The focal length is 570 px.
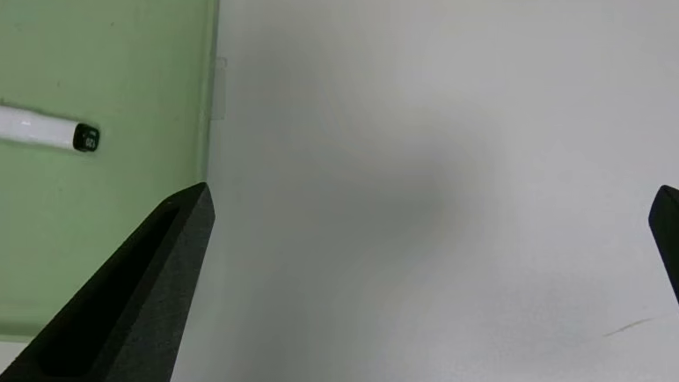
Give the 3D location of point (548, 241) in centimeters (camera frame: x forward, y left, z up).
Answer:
(25.8, -9.7, -2.3)

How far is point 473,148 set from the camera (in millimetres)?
268

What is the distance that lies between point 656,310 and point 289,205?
0.177m

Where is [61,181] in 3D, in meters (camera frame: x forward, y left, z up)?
(0.289, 0.135, 0.004)

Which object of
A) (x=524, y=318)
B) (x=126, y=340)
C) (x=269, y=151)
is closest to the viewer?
(x=126, y=340)

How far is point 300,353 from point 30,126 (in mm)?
166

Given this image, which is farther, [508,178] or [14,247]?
[14,247]

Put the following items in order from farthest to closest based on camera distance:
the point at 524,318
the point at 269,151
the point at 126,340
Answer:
the point at 269,151 > the point at 524,318 > the point at 126,340

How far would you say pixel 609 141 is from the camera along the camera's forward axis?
0.260 meters

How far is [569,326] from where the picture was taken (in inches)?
9.88

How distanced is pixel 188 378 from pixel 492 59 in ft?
0.688

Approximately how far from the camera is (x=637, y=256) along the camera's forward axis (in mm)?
251

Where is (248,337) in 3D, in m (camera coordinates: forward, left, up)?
(0.269, 0.043, -0.069)

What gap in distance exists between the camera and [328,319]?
0.872 ft

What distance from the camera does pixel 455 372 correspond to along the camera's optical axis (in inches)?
10.04

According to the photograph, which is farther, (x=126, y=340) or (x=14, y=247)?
(x=14, y=247)

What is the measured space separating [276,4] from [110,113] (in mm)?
97

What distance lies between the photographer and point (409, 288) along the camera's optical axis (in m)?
0.263

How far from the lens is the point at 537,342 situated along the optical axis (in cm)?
25.2

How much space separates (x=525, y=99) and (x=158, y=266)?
0.219 metres

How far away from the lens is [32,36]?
30.1cm

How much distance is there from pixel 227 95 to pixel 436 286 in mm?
137
